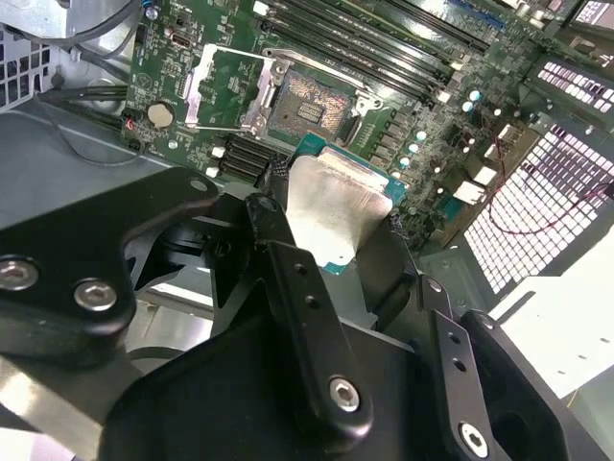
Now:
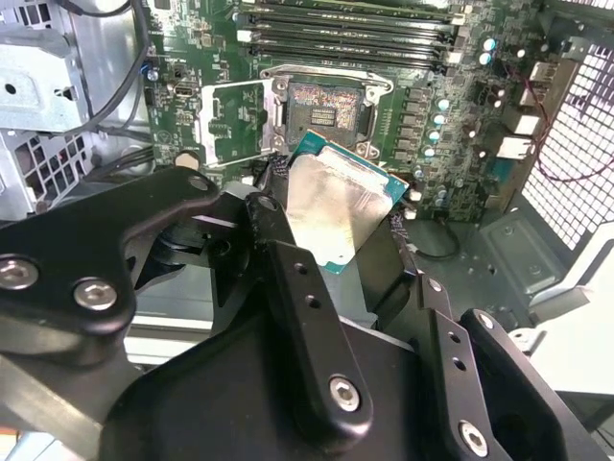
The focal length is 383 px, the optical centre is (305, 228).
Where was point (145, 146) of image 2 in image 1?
[118, 83]
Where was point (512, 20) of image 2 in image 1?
[498, 81]
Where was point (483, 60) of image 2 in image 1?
[465, 108]
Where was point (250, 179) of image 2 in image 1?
[221, 150]
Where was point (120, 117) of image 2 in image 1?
[100, 44]
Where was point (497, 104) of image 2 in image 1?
[465, 150]
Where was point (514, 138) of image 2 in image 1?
[471, 184]
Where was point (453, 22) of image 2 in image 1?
[452, 65]
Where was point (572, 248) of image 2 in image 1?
[496, 292]
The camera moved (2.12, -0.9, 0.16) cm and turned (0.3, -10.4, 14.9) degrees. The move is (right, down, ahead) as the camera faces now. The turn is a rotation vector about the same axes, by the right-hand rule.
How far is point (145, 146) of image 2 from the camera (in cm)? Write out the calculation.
Match in image 1: (118, 83)
Lens distortion: small
Without the rotation = (118, 83) rotated by (-0.3, 10.4, -14.9) degrees = (170, 136)
Shift in x = 170 − 145 = 25 px
Pixels from centre = 170 − 305 = -135 px
Depth = (focal length × move right − pixels from centre × move ahead) / shift = (383 × 2.12 − (-135) × 0.16) / 25 = (811.96 − (-21.6)) / 25 = 833.56 / 25 = 33.3 cm
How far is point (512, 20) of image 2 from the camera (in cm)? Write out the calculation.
Match in image 1: (498, 81)
Lens distortion: small
Without the rotation = (498, 81) rotated by (-0.3, 10.4, -14.9) degrees = (542, 9)
Shift in x = 542 − 512 = 30 px
Pixels from centre = 542 − 305 = 237 px
Depth = (focal length × move right − pixels from centre × move ahead) / shift = (383 × 2.12 − 237 × 0.16) / 30 = (811.96 − 37.92) / 30 = 774.04 / 30 = 25.8 cm
